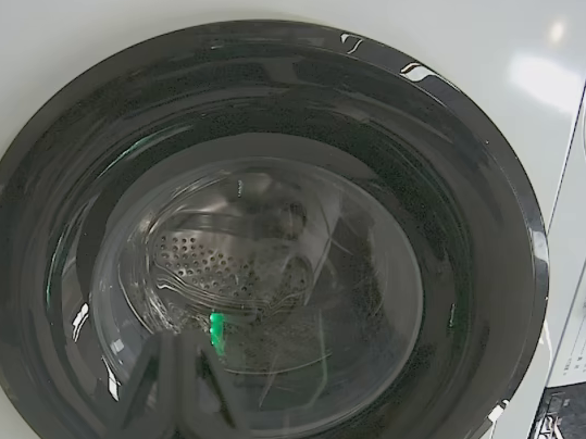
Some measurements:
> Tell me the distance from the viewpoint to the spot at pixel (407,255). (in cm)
about 46.9 centimeters
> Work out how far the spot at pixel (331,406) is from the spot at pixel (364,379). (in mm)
about 43 millimeters
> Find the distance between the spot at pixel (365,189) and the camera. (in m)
about 0.431 meters
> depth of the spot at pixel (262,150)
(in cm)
about 41.1 centimeters
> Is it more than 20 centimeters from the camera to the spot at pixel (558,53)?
yes
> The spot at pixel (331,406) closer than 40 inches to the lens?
yes
